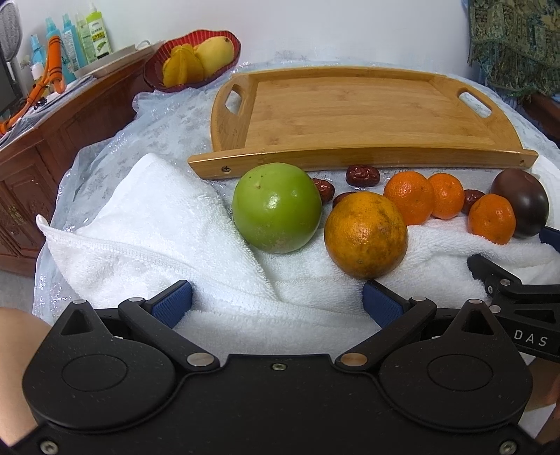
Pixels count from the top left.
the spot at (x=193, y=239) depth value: 0.158 meters.
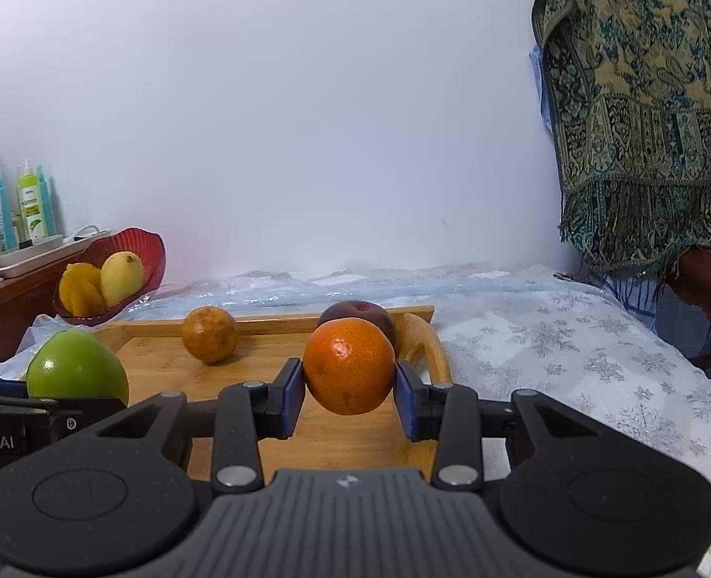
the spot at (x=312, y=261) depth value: 0.713 meters.
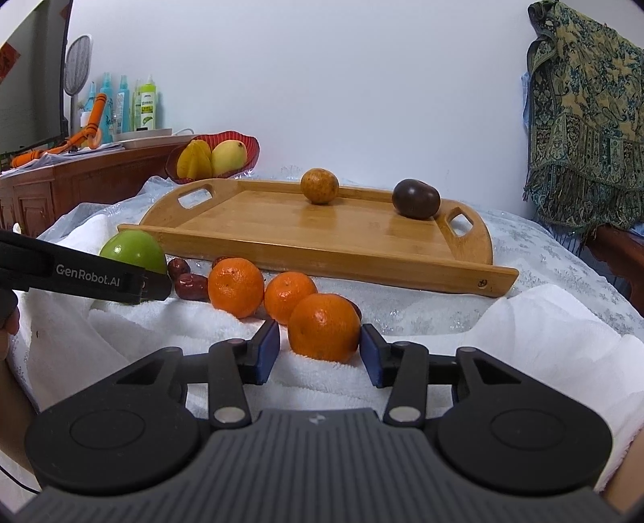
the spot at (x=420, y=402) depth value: 0.062 meters.
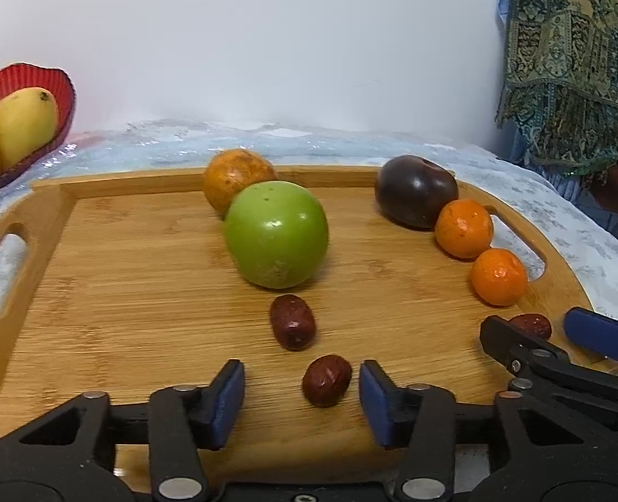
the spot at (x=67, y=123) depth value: 0.392 meters.
